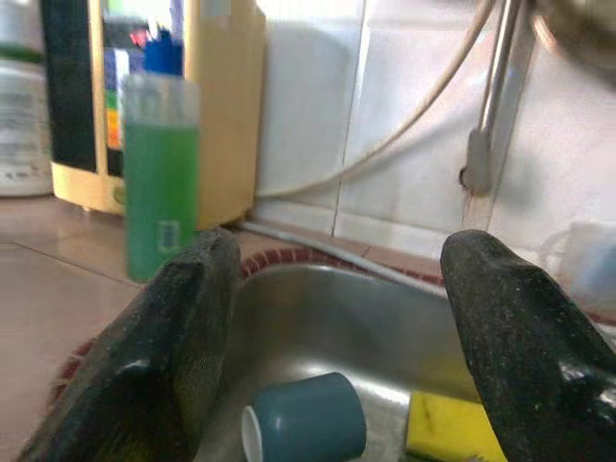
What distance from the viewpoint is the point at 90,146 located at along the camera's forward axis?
42.5 centimetres

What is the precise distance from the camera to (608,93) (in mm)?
386

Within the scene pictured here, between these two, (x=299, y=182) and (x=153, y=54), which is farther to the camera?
(x=299, y=182)

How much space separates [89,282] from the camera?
0.320 metres

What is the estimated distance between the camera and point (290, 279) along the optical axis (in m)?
0.437

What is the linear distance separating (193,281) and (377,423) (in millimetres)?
403

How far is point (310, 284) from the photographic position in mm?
444

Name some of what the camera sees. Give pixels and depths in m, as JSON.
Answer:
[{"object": "yellow sponge", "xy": [451, 423], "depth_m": 0.383}, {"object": "blue-grey cup", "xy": [306, 417], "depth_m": 0.323}]

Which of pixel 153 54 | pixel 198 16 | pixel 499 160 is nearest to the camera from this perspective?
pixel 153 54

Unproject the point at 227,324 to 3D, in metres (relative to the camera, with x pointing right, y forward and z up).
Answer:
(-0.018, 0.087, -0.022)

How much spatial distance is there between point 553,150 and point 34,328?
492 mm

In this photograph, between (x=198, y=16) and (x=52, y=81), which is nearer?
(x=198, y=16)

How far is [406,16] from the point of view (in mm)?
440

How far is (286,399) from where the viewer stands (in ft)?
1.102

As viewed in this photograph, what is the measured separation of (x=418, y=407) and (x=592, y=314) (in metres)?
0.194

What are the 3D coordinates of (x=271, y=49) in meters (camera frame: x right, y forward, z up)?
(-0.047, 0.506, 0.231)

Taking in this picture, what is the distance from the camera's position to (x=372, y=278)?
42.7cm

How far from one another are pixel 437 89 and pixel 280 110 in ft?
0.696
